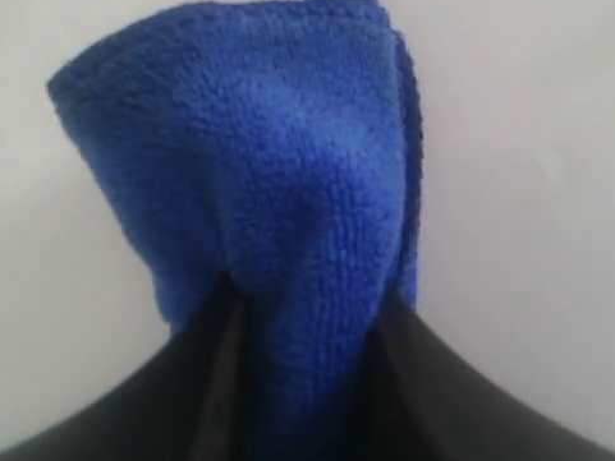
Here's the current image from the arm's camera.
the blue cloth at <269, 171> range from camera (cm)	10
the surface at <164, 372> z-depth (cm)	8
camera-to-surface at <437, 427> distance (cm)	7
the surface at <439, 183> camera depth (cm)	15
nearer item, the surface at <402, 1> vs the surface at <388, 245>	surface at <388, 245>
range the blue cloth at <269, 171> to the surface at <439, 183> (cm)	6
